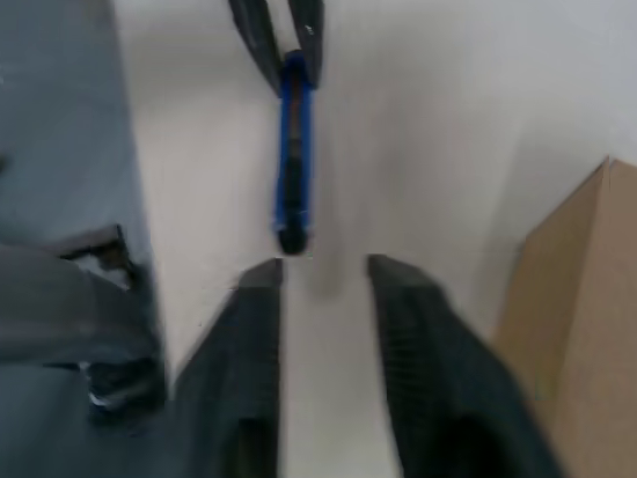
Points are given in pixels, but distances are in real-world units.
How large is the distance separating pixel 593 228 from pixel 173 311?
0.489ft

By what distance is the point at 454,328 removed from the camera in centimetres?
7.0

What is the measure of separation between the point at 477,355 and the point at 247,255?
133 mm

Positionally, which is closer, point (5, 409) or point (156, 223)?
point (156, 223)

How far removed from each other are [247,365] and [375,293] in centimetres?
3.3

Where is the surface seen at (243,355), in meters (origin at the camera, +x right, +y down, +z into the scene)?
(-0.011, 0.017, 0.066)

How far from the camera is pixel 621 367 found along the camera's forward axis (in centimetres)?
12.2

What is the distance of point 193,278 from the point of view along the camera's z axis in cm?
18.6

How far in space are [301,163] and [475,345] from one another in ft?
0.41

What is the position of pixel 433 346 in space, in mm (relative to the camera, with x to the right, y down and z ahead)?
(17, 16, 66)

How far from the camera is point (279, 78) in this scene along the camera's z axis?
0.675 feet

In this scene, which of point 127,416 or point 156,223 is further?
point 127,416

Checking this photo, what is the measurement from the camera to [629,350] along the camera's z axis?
0.12 m

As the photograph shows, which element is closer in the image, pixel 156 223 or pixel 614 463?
pixel 614 463

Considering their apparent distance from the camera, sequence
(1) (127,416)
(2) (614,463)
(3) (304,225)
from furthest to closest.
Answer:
(1) (127,416) → (3) (304,225) → (2) (614,463)

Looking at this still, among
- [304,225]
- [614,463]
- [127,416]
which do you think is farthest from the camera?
[127,416]

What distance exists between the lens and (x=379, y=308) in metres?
0.09

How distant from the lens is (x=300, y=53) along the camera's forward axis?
209 millimetres

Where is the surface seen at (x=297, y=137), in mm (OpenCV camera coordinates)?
(-9, -42, 188)

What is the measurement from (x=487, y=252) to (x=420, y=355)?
13.9cm

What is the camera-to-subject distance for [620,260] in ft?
0.44

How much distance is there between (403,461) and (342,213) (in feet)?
0.43

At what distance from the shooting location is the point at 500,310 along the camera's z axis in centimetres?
18.3
